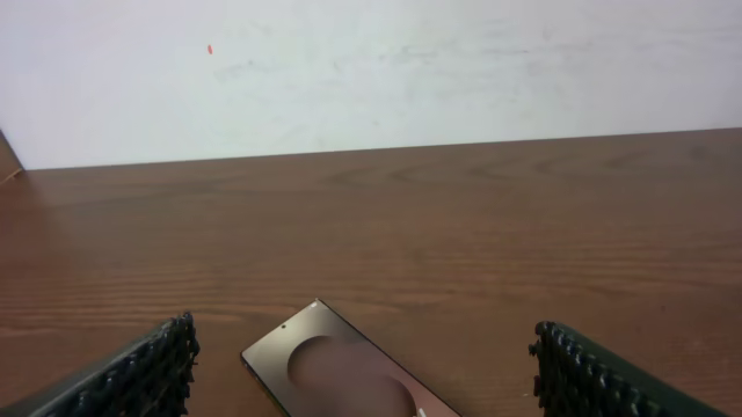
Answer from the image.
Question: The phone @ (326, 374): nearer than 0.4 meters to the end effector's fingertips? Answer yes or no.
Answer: yes

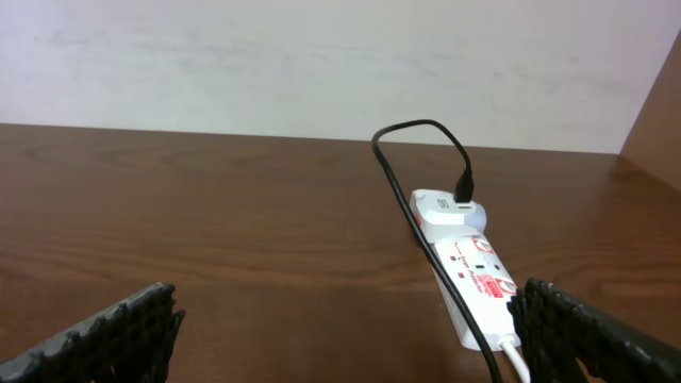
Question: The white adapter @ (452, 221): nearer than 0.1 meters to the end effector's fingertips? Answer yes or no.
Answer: no

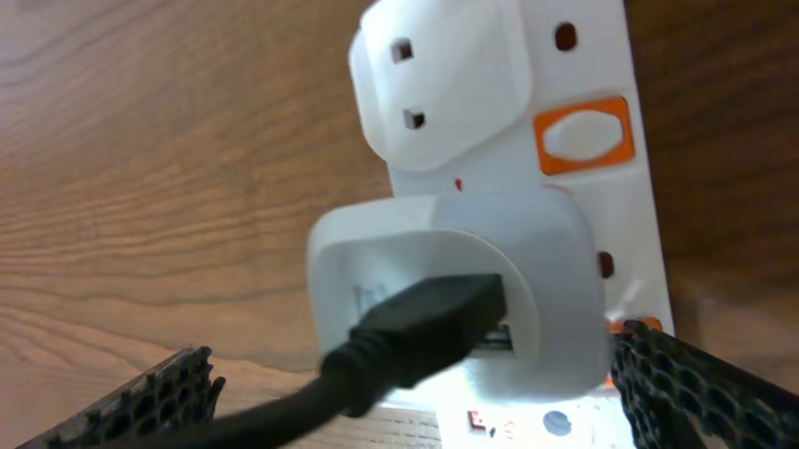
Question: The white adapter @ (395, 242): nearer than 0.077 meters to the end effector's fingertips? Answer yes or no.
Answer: yes

